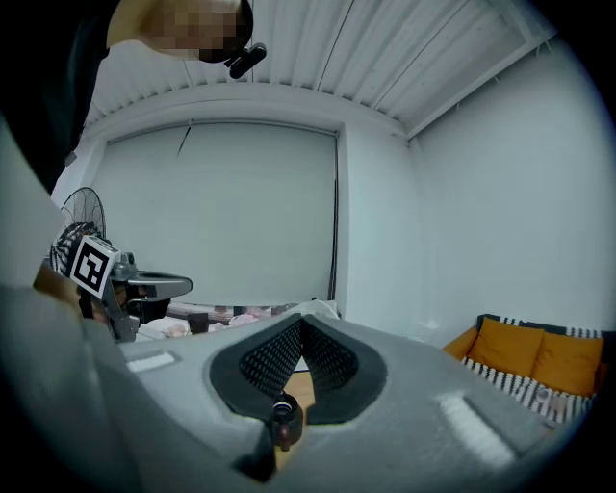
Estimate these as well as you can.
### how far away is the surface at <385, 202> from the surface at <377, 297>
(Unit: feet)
Just about 3.1 feet.

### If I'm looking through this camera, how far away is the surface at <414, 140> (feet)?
4.7 feet, roughly.

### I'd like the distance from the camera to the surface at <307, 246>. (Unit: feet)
Depth: 4.6 feet.

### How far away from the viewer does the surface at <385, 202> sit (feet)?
Around 4.4 feet.

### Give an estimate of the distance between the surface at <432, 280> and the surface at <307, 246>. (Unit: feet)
approx 4.7 feet

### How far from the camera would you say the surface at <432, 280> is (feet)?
It's 4.2 feet away.

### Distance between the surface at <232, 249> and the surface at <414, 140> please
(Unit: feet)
Approximately 8.5 feet.

